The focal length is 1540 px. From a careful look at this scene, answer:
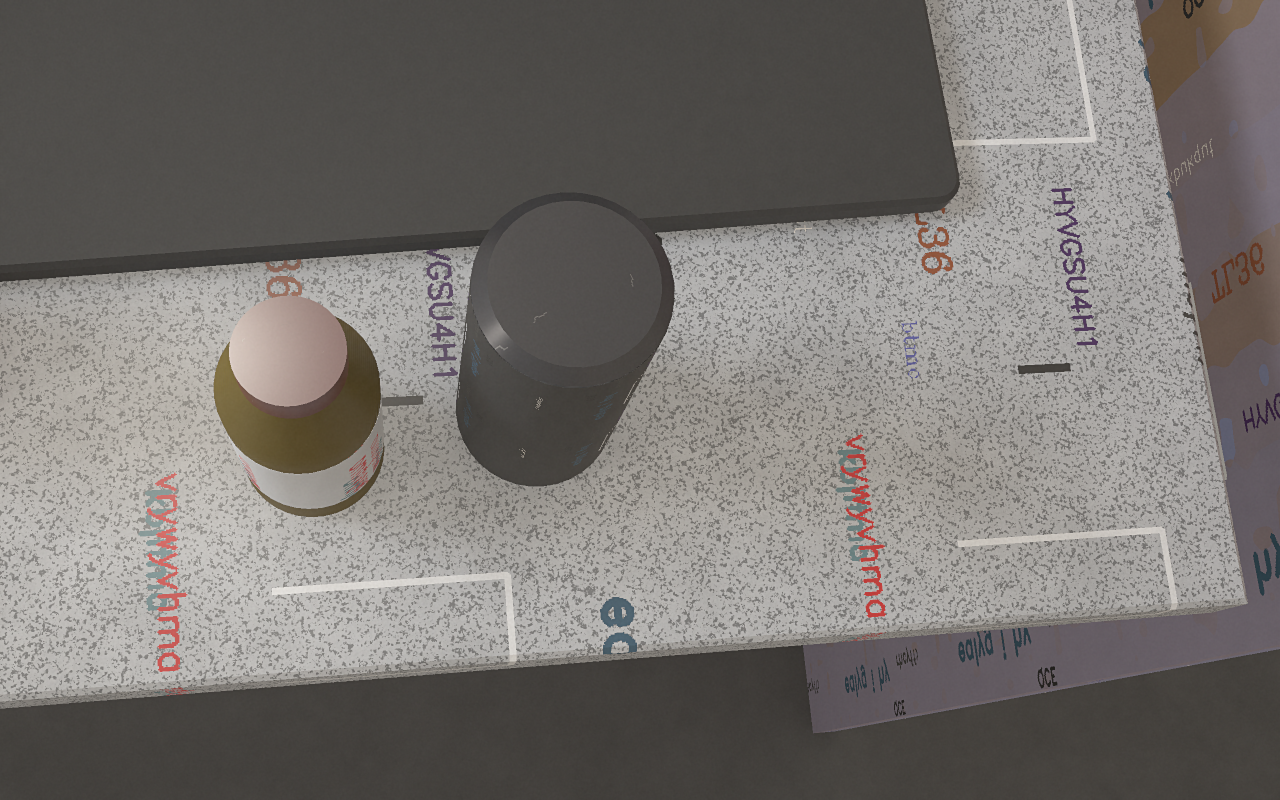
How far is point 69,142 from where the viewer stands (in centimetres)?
51.1

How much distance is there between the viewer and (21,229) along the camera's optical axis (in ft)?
1.64

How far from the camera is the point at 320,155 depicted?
522mm

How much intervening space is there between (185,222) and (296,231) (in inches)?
1.42

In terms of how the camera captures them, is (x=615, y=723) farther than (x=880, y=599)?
Yes

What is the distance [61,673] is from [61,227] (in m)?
0.14

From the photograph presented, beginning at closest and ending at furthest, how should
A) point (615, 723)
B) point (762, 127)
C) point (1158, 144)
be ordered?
point (762, 127) → point (1158, 144) → point (615, 723)

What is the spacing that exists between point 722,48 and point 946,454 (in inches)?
6.52

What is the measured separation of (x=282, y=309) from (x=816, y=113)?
23.1 cm

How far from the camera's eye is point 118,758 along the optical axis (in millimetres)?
1282

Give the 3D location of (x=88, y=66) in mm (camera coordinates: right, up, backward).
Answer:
(-185, 112, -518)

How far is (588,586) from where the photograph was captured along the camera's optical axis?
0.51 m

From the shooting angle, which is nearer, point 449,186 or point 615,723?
point 449,186

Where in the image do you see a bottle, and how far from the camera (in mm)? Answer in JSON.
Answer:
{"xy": [302, 406], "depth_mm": 399}

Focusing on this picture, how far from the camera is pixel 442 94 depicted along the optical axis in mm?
534

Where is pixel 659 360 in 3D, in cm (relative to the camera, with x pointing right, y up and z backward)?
(0.7, 1.4, -53.3)

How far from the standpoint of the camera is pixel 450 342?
1.720ft

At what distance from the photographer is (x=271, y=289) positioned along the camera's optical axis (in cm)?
52.0
